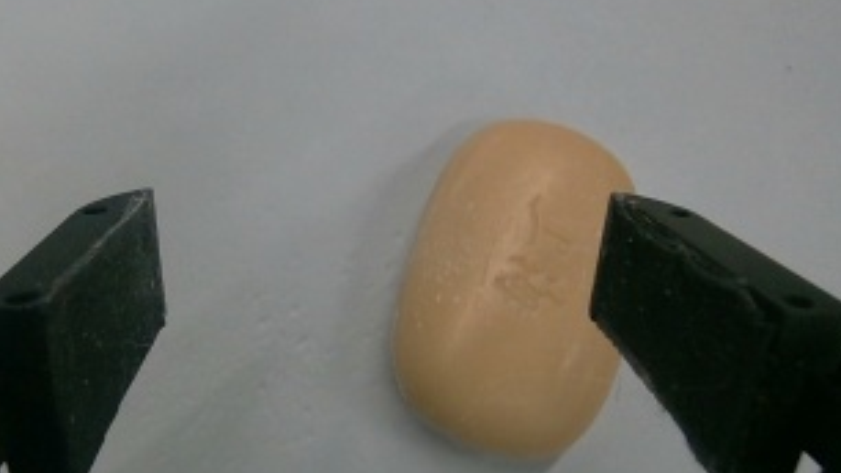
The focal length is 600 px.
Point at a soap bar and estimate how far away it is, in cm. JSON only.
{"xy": [507, 290], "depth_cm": 14.4}
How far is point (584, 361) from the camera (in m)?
0.14
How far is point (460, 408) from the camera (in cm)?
14.0
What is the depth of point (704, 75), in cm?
20.4
